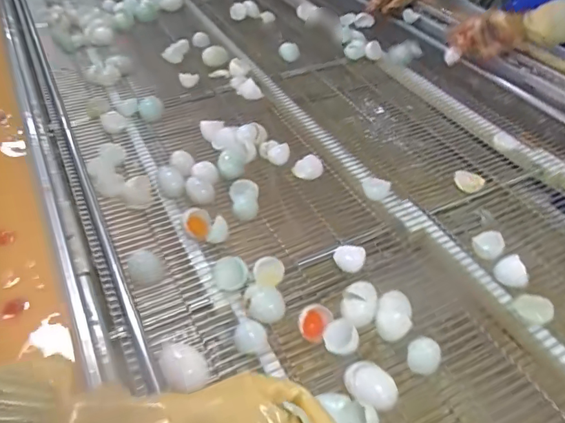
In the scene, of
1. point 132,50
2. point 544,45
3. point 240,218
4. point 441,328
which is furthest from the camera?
point 132,50

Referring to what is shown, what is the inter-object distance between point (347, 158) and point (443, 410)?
540mm

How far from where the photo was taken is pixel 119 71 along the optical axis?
1.055 meters

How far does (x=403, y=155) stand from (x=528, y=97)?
0.292 metres

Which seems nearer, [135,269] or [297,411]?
[297,411]

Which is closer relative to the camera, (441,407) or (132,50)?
(441,407)

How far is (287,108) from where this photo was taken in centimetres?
103.0

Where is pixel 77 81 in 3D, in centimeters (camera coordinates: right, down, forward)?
(-45.0, -28.6, 105.3)

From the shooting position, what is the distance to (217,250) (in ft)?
2.355

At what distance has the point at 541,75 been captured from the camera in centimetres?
100.2

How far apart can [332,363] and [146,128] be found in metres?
0.585

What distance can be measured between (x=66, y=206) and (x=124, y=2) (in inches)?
29.79

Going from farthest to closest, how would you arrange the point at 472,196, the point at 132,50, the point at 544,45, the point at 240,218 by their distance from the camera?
the point at 132,50, the point at 544,45, the point at 472,196, the point at 240,218

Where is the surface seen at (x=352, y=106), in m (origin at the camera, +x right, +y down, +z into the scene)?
(0.186, -0.278, 1.266)

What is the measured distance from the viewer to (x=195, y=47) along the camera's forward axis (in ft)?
3.651

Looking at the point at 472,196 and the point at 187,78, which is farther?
the point at 187,78

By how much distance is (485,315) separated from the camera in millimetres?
650

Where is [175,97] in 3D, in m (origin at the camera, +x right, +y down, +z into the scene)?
(-0.231, -0.247, 1.036)

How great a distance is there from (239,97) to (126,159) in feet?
1.007

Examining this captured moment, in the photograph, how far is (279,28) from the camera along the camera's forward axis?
142.1cm

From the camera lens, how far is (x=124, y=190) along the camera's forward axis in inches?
31.40

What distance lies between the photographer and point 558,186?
0.867 metres

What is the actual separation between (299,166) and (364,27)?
628 millimetres
